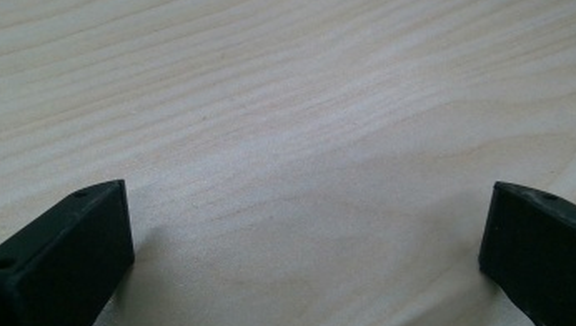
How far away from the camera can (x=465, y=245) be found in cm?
9.9

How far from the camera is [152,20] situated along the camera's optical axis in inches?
5.45

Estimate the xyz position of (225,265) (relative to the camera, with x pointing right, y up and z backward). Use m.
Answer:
(-0.017, -0.028, -0.096)

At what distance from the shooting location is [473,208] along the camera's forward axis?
0.105 metres

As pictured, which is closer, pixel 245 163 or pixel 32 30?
pixel 245 163

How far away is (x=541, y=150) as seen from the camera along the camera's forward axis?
11.4 cm

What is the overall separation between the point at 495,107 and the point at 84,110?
0.136 meters

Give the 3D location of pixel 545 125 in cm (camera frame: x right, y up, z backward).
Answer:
(8.2, 1.2, -11.8)

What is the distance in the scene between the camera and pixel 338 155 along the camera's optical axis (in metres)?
0.112

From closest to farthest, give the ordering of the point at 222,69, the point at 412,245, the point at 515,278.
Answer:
the point at 515,278, the point at 412,245, the point at 222,69

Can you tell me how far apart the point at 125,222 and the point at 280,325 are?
4.5 cm

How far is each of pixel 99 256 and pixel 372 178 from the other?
0.075 m

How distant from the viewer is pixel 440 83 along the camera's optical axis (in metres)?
0.126

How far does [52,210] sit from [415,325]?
8.7 centimetres

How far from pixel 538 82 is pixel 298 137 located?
0.279 feet

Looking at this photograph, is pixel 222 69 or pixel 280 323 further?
pixel 222 69

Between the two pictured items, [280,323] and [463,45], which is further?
[463,45]

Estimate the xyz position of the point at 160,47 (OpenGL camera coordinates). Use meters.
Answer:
(-0.047, 0.042, -0.132)

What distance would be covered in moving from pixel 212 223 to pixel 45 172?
5.5 centimetres

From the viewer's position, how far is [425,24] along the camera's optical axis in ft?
0.457

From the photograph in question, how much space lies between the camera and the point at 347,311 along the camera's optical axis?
3.57 inches

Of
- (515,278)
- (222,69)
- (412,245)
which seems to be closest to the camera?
(515,278)

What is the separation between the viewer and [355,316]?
9.0cm
